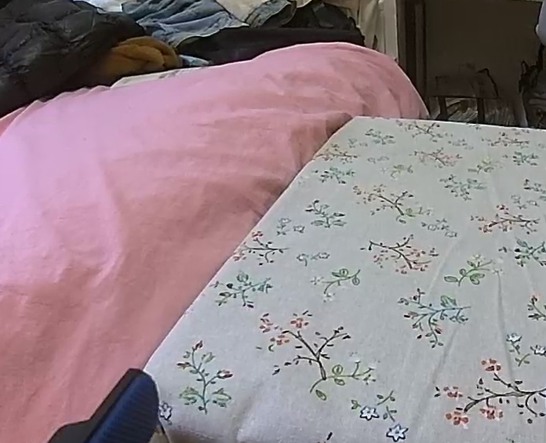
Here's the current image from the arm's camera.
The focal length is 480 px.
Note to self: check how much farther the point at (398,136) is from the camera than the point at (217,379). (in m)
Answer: ~0.31 m.
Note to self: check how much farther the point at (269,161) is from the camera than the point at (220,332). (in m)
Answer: ~0.20 m.
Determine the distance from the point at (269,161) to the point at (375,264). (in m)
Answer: ~0.19 m.
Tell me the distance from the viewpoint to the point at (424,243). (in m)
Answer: ~0.35 m.
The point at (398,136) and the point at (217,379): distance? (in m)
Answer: ~0.41 m.
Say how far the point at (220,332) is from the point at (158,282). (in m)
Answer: ~0.07 m.
